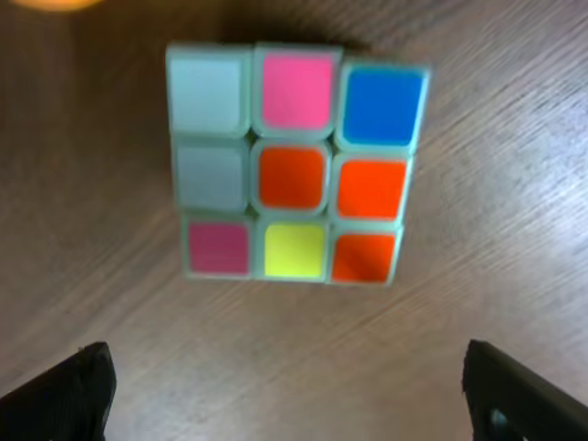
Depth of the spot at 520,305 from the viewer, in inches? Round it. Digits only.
7
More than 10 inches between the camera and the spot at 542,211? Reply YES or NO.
NO
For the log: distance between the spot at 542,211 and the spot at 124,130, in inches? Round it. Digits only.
7
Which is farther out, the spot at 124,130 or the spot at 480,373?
spot at 124,130
